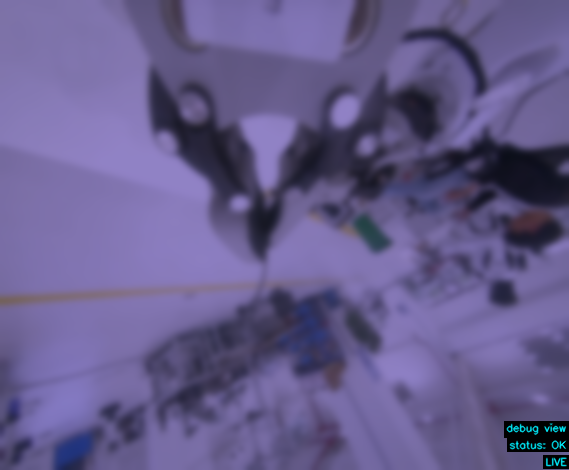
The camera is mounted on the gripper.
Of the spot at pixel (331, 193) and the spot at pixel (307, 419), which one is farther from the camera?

The spot at pixel (307, 419)

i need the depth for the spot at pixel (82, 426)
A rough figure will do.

4.6 m

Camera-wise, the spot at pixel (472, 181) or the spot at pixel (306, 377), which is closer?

The spot at pixel (472, 181)

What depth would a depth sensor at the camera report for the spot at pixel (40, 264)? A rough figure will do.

1.2 m

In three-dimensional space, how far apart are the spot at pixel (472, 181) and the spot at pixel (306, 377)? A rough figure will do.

4.4 m

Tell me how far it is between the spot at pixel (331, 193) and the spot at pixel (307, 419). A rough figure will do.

7.9 m

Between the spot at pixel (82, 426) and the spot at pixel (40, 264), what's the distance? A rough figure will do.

6.1 m

